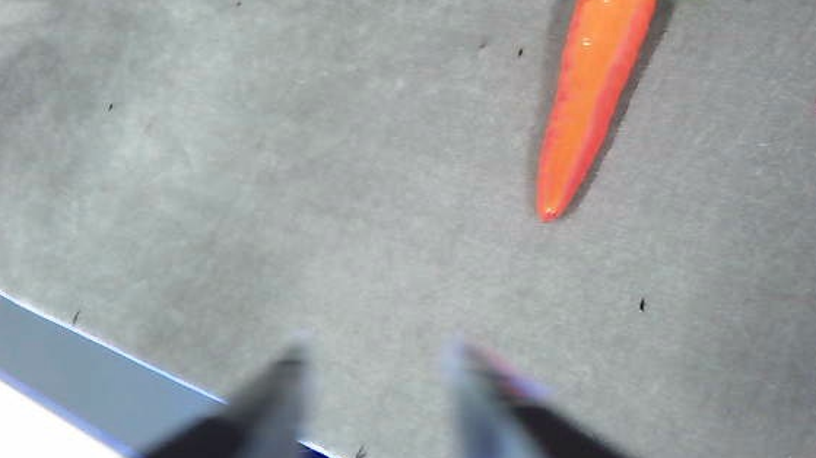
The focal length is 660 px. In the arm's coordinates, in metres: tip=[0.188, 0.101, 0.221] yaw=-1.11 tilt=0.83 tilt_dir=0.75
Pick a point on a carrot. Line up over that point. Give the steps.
Carrot: pixel (615, 5)
Where the gripper would land: (507, 453)
Gap right in the picture: about 0.076 m
Gap up in the picture: about 0.217 m
Picture right, in the arm's axes = (cos(yaw), sin(yaw)) = (cos(-1.11), sin(-1.11)) = (0.445, -0.896)
Picture up, in the arm's axes = (-sin(yaw), cos(yaw)) = (0.896, 0.445)
Move = gap right * picture right + gap up * picture up = 0.076 * (0.445, -0.896) + 0.217 * (0.896, 0.445) = (0.228, 0.028) m
Target = tip + move = (0.188, 0.101) + (0.228, 0.028) = (0.416, 0.129) m
Length of the move = sqrt(0.228^2 + 0.028^2) = 0.230 m
Lined up before the move (within 0.02 m)? 0.230 >= 0.02, so no
